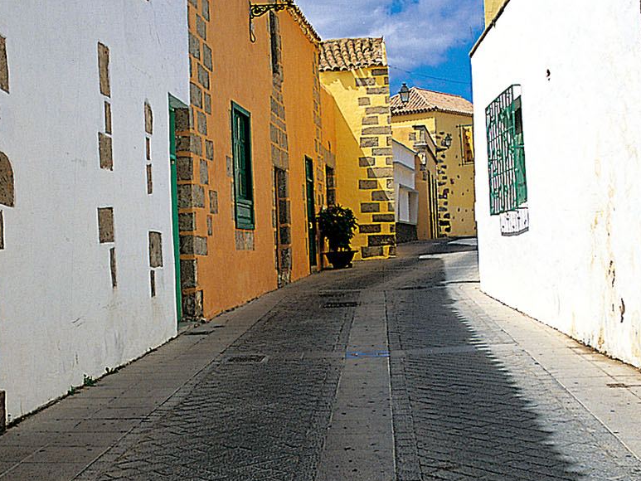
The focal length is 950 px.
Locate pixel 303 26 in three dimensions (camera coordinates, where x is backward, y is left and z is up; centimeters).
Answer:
(-1793, 34, 405)

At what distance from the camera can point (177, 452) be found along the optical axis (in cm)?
445

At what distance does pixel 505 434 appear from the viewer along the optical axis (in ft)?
15.3

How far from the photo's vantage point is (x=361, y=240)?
23.2m

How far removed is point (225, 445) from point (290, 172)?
11.9 m

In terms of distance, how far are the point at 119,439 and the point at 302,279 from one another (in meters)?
12.0

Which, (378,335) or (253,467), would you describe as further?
(378,335)

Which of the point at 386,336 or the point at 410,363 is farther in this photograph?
the point at 386,336

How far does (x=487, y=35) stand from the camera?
11.1 m

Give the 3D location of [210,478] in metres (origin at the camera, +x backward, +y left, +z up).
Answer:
(-3.96, 0.46, -1.00)

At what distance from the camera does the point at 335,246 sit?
1982cm

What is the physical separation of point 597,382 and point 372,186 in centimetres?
1777

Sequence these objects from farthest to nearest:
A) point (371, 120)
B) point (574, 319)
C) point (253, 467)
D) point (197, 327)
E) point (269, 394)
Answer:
point (371, 120), point (197, 327), point (574, 319), point (269, 394), point (253, 467)

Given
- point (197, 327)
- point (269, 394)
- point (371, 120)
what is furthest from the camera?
point (371, 120)

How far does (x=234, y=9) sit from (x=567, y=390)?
324 inches

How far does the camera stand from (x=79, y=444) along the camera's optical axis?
4.65m

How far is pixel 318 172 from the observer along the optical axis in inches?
790

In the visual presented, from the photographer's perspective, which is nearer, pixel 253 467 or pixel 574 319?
pixel 253 467

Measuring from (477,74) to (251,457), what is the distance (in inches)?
342

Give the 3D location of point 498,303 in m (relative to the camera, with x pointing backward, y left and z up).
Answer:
(-11.29, -2.06, -0.74)

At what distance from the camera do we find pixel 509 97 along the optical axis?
389 inches

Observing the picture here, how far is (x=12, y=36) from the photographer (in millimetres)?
5217

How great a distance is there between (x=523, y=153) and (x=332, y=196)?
40.5 ft
